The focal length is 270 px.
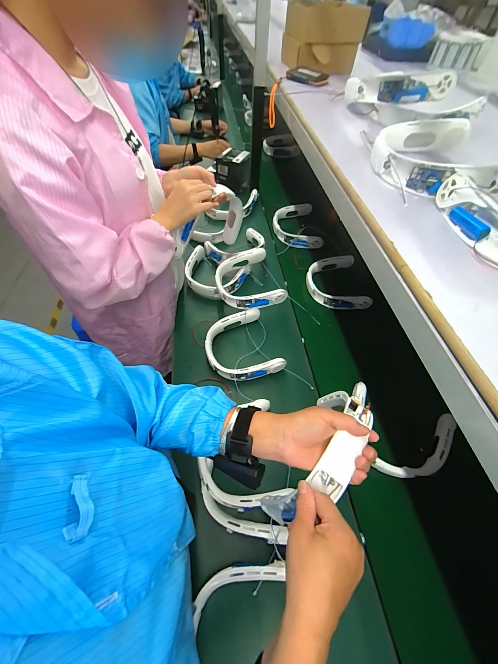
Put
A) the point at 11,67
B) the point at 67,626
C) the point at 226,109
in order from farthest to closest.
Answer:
the point at 226,109 > the point at 11,67 > the point at 67,626

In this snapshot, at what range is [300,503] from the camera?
0.311 m

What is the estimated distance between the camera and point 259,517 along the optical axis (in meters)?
0.582

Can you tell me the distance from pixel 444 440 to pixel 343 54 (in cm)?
112.0

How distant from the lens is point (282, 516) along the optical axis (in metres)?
0.423

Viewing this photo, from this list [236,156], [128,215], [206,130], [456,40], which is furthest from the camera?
[206,130]

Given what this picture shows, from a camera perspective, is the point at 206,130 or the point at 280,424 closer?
the point at 280,424

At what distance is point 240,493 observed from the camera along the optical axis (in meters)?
0.570

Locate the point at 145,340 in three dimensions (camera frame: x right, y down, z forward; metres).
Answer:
(-0.299, 0.025, 0.777)

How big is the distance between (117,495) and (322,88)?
40.84 inches

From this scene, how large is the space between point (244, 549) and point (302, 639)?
0.379 m

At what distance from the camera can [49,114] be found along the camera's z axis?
0.374 meters

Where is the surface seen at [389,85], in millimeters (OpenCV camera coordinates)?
(298, -521, 567)

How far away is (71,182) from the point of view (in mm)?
404

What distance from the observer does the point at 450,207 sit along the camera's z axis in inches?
15.89

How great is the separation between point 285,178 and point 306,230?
0.830 m

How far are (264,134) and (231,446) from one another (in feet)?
6.023

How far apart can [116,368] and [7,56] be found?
429 millimetres

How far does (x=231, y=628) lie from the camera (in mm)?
570

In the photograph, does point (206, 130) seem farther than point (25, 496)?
Yes

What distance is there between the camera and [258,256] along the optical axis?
3.077 feet

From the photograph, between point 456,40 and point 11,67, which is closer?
point 11,67

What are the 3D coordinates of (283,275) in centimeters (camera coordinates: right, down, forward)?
(14.0, -22.6, 107.5)
